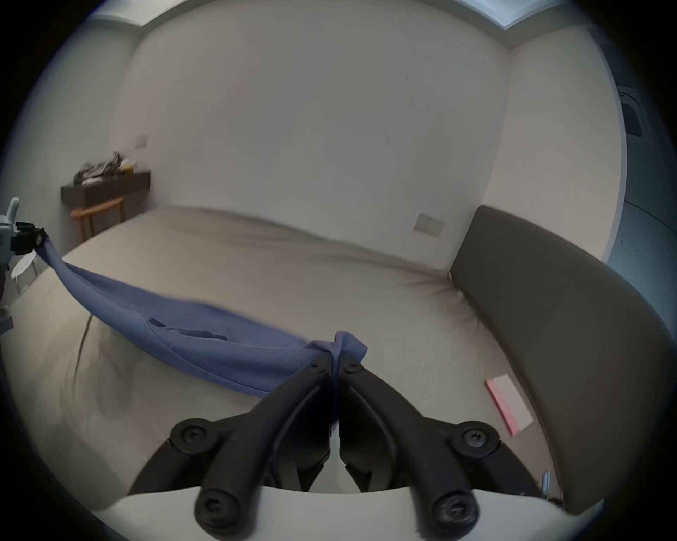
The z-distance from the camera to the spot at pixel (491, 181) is 902 millimetres.
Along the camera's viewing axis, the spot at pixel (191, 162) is 935 millimetres out.
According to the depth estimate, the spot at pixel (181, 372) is 290 millimetres from the camera.
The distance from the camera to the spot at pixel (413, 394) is 399 millimetres.
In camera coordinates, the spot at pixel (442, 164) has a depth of 915 millimetres.
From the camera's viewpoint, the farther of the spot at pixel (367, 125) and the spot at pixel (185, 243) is the spot at pixel (367, 125).
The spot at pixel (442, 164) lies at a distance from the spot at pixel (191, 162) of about 1531 millimetres.
